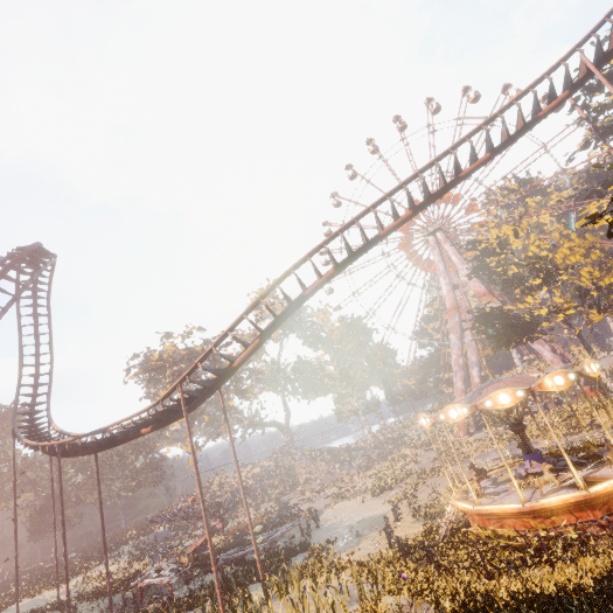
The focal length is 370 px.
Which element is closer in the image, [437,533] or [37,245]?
[437,533]

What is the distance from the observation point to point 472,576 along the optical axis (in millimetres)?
14192

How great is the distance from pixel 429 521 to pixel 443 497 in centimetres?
380

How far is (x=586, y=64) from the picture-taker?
16295 mm

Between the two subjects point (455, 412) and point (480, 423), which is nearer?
point (455, 412)

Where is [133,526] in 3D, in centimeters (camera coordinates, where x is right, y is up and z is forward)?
(-2915, -3666, 6351)

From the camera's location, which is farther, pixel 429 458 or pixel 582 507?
pixel 429 458

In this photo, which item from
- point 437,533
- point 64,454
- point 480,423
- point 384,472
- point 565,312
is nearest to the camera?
point 437,533

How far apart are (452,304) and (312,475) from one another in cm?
3123

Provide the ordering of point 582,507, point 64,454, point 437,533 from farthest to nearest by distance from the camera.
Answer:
point 64,454 > point 437,533 > point 582,507

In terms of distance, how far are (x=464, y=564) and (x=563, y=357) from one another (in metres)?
36.5

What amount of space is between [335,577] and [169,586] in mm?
10210

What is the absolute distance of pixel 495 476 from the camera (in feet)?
63.6

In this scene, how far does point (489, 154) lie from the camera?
17.2 meters

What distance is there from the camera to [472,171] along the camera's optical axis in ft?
56.4

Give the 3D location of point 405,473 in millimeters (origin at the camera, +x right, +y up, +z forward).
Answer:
(8574, -14416, 33679)

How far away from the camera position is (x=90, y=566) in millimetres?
35331

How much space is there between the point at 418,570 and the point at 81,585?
3099 centimetres

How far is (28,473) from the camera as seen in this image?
6754 cm

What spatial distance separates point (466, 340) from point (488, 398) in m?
40.5

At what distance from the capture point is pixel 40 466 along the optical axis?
65021 mm

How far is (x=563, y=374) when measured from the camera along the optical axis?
14.5 meters

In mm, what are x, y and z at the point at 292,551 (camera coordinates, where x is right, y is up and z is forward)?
(-854, -14011, 22175)
